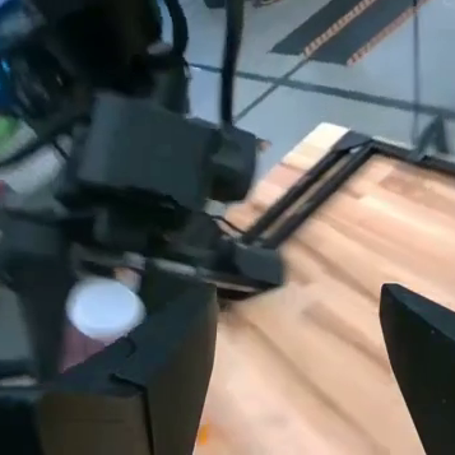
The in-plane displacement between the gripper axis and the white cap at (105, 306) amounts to 3.1 in to the left and 1.5 in down.
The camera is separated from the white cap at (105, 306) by 6.9 in.
